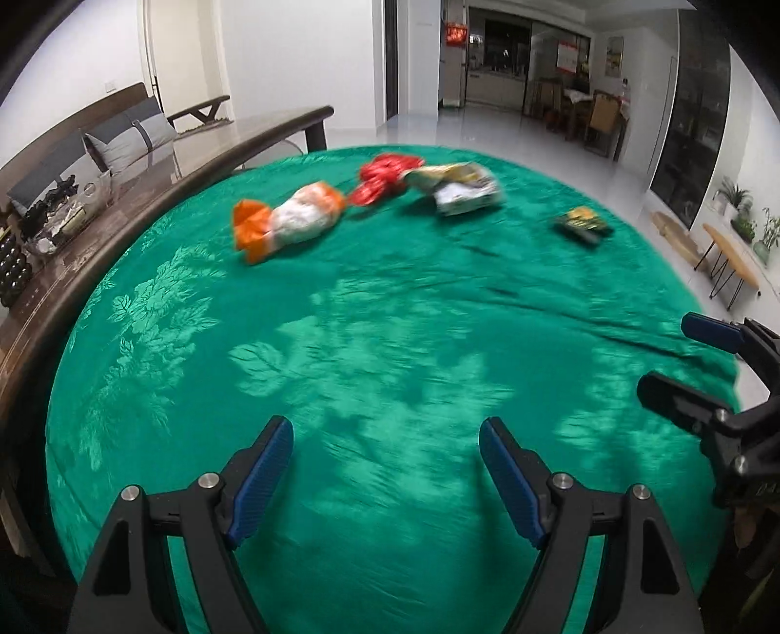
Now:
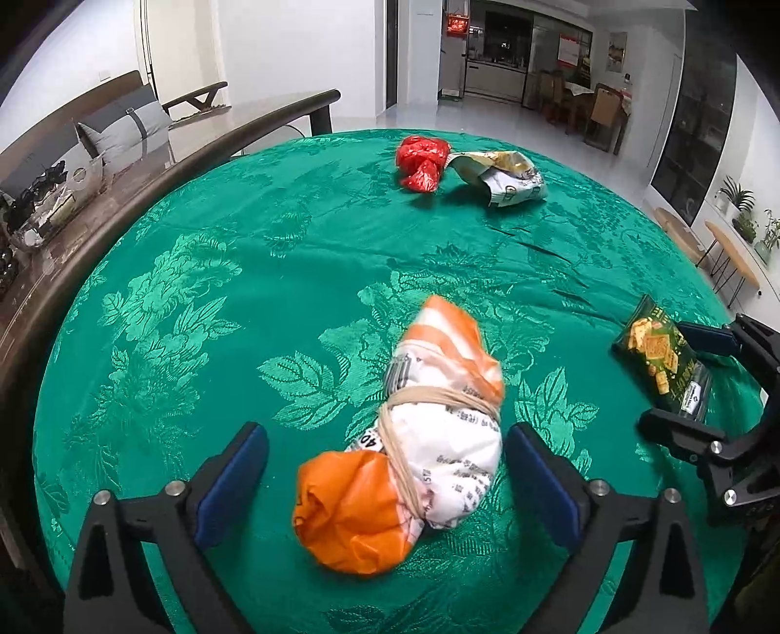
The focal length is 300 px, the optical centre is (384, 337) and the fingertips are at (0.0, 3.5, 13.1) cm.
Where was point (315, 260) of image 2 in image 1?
[282, 269]
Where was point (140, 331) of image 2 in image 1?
[143, 326]
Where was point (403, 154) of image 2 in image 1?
[362, 172]
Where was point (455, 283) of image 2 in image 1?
[390, 284]
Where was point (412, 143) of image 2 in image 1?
[378, 160]
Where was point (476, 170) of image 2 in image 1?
[429, 183]
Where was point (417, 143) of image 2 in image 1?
[381, 161]
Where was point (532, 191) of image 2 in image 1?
[482, 199]
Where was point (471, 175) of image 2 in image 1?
[423, 188]
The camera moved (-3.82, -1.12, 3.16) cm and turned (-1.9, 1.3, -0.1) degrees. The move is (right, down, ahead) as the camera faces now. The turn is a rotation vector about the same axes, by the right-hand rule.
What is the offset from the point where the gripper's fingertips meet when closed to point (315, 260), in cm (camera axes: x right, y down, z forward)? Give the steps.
Match in image 1: (282, 269)
Lens distortion: too large to triangulate
Estimated depth ≈ 17.2 cm
Right of the camera ≈ -4.1 cm
Down from the camera ≈ -4.6 cm
Offset = (right, down, depth) − fingertips = (-4.1, -4.6, 17.2) − (0.0, 3.5, 13.1) = (-4.1, -8.1, 4.1) cm
If I closed now, would that point be between the fingertips? no
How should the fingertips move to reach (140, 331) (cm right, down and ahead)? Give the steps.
Match in image 1: (143, 326)
Lens distortion: too large to triangulate
Estimated depth ≈ 14.0 cm
Right of the camera ≈ -15.2 cm
Down from the camera ≈ -0.4 cm
Offset = (right, down, depth) − fingertips = (-15.2, -0.4, 14.0) − (0.0, 3.5, 13.1) = (-15.2, -3.9, 0.9) cm
If I closed now, would that point be between the fingertips? no
